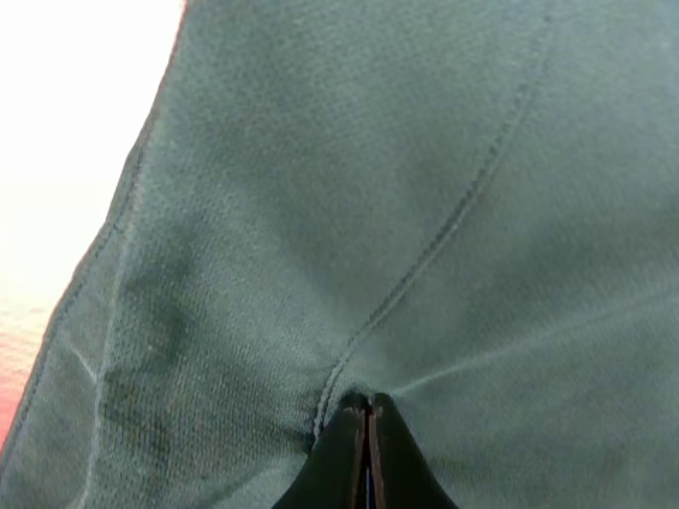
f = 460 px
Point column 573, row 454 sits 108 mm from the camera.
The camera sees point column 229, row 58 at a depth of 89 mm.
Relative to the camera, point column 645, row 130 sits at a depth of 97 mm.
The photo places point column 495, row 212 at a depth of 98 mm.
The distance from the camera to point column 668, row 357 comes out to 106 mm.
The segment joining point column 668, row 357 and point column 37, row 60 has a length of 150 mm.
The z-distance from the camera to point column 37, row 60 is 88 mm.
